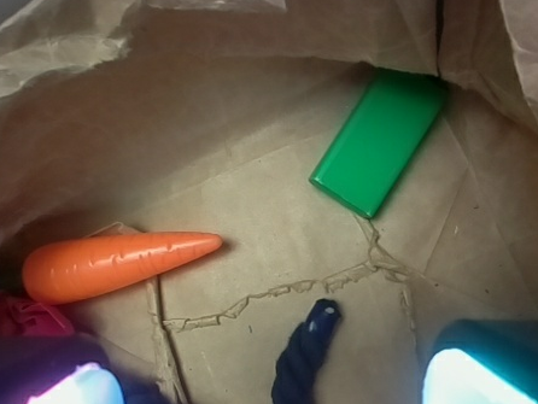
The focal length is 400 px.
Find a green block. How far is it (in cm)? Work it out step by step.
Position in the image: (378, 141)
Edges: (349, 116), (412, 155)
Span in pixels = sqrt((412 - 349)^2 + (155 - 116)^2) = 74 px
Actual span: about 3.0 cm
Depth = focal length * actual span / span in pixels = 400 * 3.0 / 74 = 16.2 cm
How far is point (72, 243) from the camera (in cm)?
18.0
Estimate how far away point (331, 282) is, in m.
0.175
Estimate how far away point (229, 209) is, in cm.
18.7
